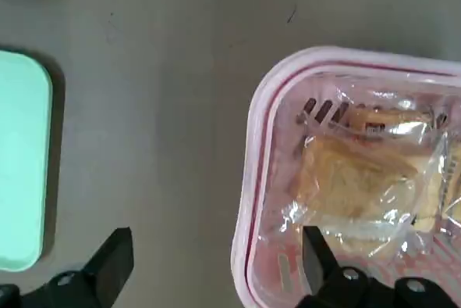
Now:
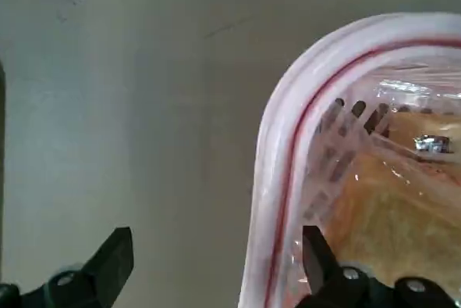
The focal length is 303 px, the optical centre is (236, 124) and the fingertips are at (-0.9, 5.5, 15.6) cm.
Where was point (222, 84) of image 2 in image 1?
[225, 89]
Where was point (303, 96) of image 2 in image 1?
[270, 94]
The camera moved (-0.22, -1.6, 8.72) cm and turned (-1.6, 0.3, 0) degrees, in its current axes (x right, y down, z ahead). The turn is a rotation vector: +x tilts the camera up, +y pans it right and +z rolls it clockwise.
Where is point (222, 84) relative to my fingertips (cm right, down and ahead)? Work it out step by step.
In image 1: (225, 89)
Lens distortion: small
Without the rotation = (225, 89) rotated by (1.6, -0.3, 0) degrees = (223, 80)
Shift in y = 80 - 84 = -4 px, too small to triangulate
Depth by eye ~ 24.6 cm
Right of the camera = (x - centre x) * depth / focal length = (222 - 236) * 24.6 / 303 = -1.1 cm
Down from the camera = (y - centre y) * depth / focal length = (84 - 124) * 24.6 / 303 = -3.2 cm
Offset = (right, down, depth) - fingertips = (-1.1, -3.2, 24.6) - (-0.9, 5.5, 15.6) = (-0.2, -8.7, 9.0) cm
Between the fingers? no
